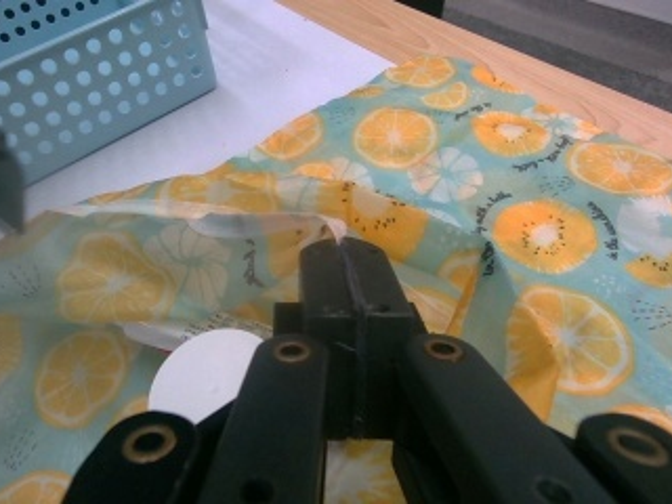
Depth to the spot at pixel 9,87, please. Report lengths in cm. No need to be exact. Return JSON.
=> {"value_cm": 25}
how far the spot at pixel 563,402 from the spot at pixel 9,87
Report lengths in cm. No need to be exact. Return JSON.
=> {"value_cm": 33}
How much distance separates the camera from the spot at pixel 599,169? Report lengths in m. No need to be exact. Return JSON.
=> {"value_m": 0.26}
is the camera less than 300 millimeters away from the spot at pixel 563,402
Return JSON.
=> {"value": true}
